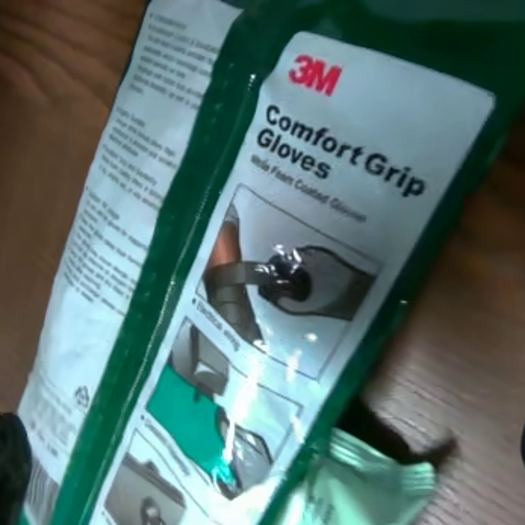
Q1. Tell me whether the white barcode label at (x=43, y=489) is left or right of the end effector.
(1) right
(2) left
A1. (2)

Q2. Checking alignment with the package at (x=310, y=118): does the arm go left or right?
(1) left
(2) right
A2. (2)

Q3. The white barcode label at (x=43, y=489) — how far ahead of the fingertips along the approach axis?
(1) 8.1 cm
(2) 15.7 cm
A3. (1)

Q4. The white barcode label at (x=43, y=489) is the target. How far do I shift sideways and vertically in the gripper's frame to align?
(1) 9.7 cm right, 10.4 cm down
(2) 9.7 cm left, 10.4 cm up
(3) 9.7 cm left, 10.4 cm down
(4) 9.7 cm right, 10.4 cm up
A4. (3)

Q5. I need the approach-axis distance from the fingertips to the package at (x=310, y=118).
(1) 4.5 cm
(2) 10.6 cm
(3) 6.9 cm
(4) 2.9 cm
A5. (3)

